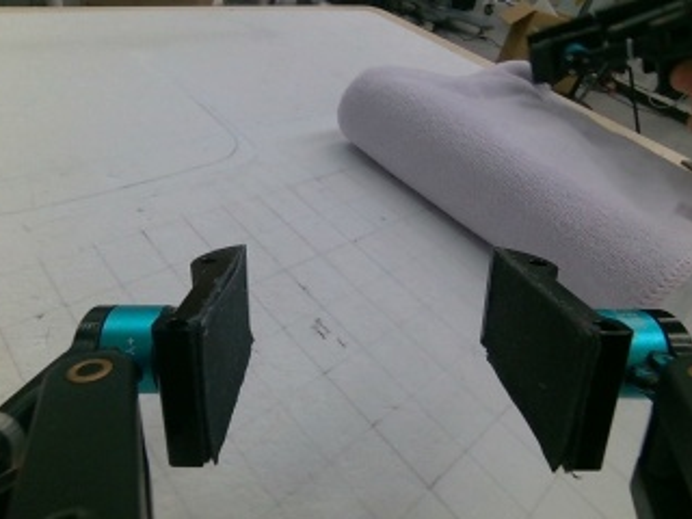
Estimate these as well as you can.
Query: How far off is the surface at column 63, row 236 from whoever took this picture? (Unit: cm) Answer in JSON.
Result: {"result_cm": 17.8}
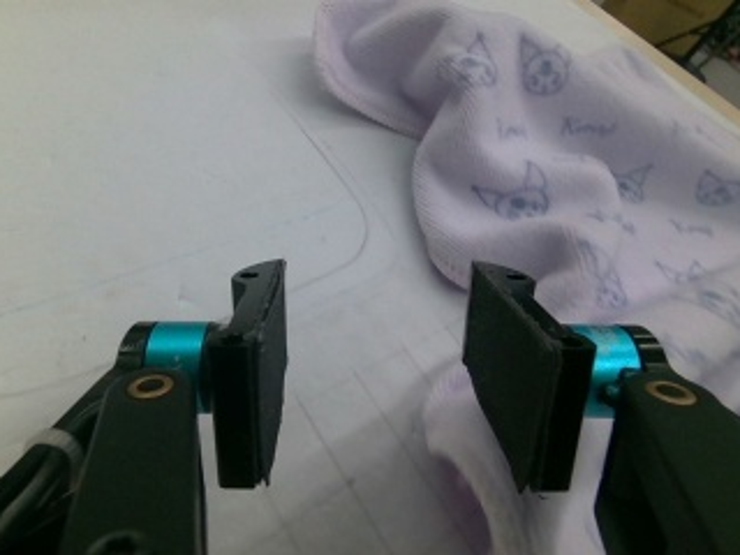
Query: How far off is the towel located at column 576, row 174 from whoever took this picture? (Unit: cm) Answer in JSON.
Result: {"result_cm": 19.7}
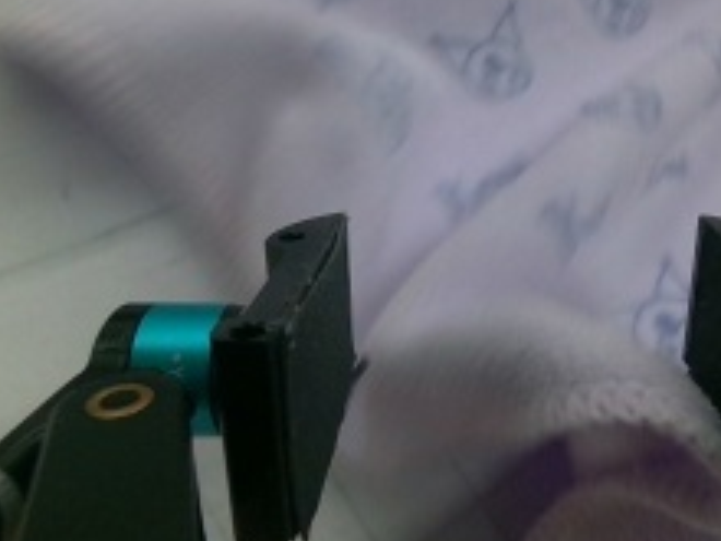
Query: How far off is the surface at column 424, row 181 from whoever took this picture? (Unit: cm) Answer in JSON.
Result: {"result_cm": 13.1}
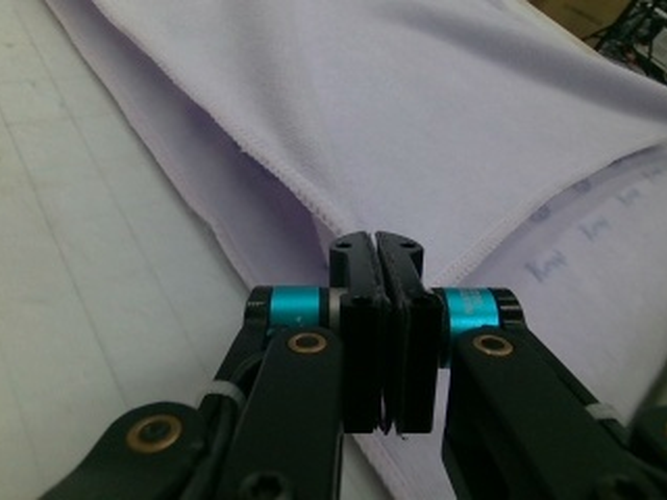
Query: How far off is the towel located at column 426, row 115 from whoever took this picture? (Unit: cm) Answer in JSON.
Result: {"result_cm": 22.2}
